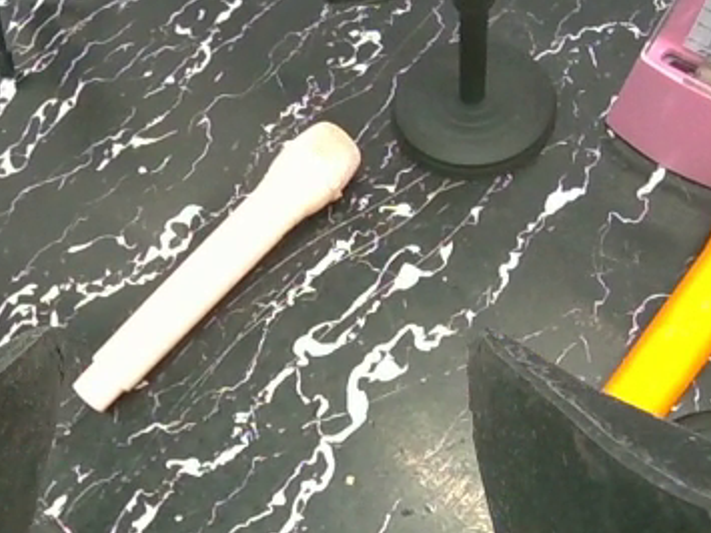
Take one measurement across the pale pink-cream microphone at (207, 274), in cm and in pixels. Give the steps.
True size ~ 23.2 cm
Opposite edges: (84, 398), (347, 135)
Size in pixels = sqrt((347 - 84)**2 + (398 - 135)**2) = 372 px
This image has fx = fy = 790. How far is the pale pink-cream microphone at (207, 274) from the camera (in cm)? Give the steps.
Distance from the camera = focal length * true size / size in pixels = 790 * 23.2 / 372 = 49.3 cm
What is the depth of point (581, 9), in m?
0.563
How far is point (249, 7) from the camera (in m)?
0.630
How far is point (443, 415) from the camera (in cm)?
45.0
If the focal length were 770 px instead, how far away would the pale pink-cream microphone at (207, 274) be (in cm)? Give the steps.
Distance from the camera = focal length * true size / size in pixels = 770 * 23.2 / 372 = 48.0 cm
